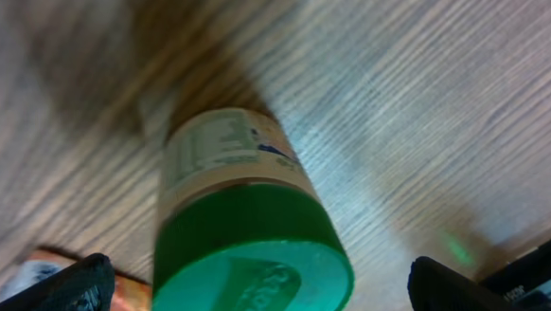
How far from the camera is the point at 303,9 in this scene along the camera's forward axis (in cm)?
13.2

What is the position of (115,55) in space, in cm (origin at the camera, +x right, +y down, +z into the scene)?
(-6.6, -4.1, 12.3)

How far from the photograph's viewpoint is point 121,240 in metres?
0.177

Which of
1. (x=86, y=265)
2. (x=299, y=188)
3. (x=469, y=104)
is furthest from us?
(x=469, y=104)

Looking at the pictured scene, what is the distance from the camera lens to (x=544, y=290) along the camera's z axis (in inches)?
11.56

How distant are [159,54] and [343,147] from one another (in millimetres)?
109

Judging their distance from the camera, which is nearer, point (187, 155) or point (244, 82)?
point (187, 155)

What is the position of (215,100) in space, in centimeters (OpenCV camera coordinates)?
(-2.9, -2.6, 14.5)

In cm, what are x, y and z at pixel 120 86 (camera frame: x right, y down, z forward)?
(-6.7, -3.0, 13.0)

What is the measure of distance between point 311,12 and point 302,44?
0.013 meters

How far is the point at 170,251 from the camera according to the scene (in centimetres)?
8.7

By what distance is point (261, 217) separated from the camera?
8.7cm

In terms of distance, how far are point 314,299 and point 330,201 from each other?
10.6 centimetres

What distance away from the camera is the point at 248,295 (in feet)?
0.300

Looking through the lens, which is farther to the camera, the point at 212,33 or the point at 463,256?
the point at 463,256

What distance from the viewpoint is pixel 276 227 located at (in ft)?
0.280

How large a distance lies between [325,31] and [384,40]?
0.032m

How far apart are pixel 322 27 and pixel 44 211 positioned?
167mm

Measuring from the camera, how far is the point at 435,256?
0.891 feet

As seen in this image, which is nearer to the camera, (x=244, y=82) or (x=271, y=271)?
(x=271, y=271)

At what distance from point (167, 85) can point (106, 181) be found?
0.202ft

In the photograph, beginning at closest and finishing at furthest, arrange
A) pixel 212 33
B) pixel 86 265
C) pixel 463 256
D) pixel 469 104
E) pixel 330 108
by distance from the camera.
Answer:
1. pixel 86 265
2. pixel 212 33
3. pixel 330 108
4. pixel 469 104
5. pixel 463 256

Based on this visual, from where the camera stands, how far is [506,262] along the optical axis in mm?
318
